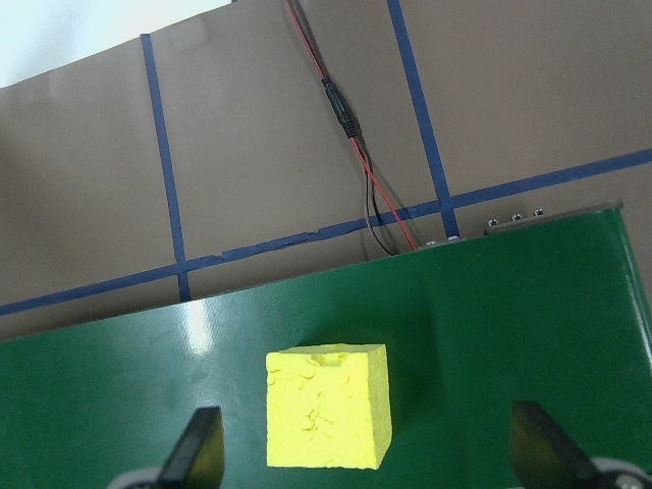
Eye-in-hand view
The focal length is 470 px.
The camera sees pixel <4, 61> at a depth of 52 centimetres.
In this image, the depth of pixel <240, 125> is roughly 43 centimetres.
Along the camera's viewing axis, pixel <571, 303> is 28 centimetres out.
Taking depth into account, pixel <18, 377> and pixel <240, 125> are 27 centimetres apart.
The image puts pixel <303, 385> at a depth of 25 centimetres.
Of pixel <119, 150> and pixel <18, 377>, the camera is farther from pixel <119, 150>.
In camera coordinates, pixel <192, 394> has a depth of 33 centimetres.
